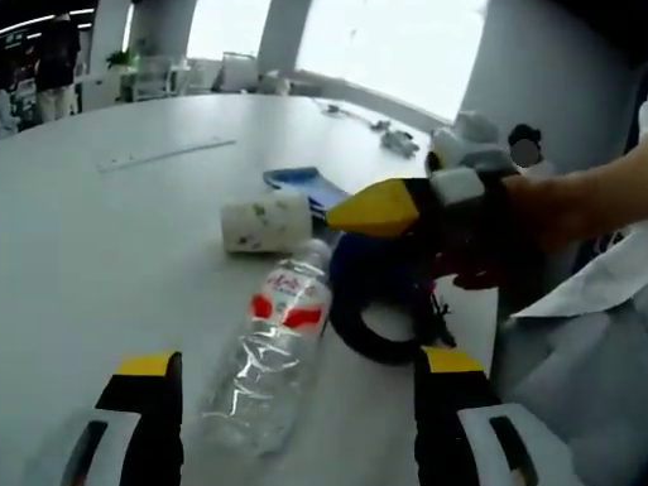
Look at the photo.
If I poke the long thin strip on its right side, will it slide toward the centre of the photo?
No
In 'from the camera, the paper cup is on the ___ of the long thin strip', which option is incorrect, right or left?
Left
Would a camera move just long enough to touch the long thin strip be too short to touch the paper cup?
No
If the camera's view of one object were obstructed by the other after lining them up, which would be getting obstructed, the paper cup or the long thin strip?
The long thin strip
